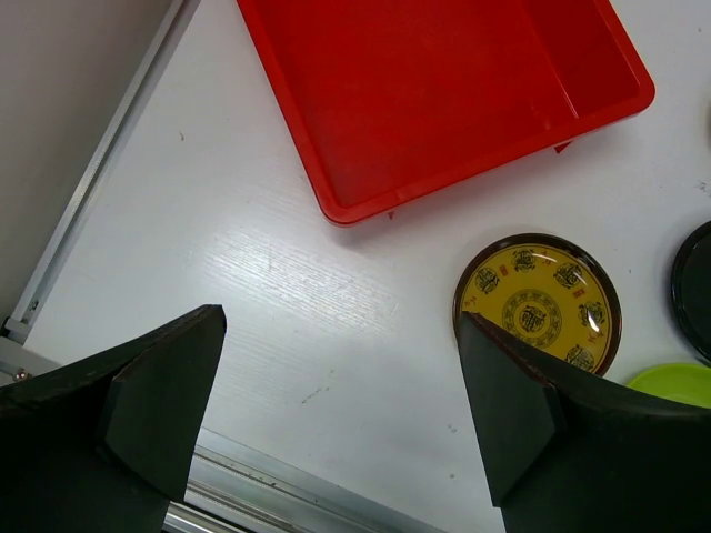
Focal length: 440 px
Give me the range from the camera to the spot at 166,234. Answer in cm. Number only.
=> 41.1
what depth is the spot at 379,313 at
Answer in cm. Number only.
=> 40.1
11 centimetres: is the spot at 659,408 farther than that from the camera? Yes or no?
=> no
